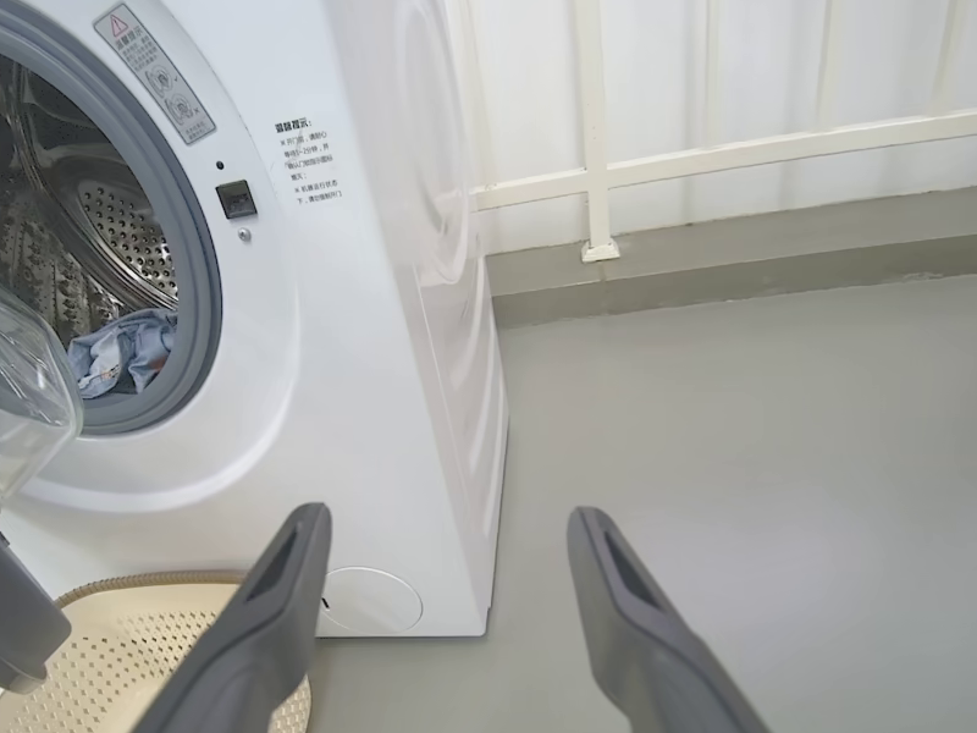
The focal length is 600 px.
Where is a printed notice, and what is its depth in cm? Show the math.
Pixel: (309, 170)
Endpoints: (272, 167), (335, 154)
Size in the image = sqrt((335 - 272)^2 + (167 - 154)^2) = 64 px
True size: about 3.9 cm
Depth = focal length * true size / size in the image = 600 * 3.9 / 64 = 36.6 cm
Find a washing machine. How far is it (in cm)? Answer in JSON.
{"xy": [172, 148], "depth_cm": 37.0}
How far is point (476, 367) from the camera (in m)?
0.639
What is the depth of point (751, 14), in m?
0.968
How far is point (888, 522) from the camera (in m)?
0.600
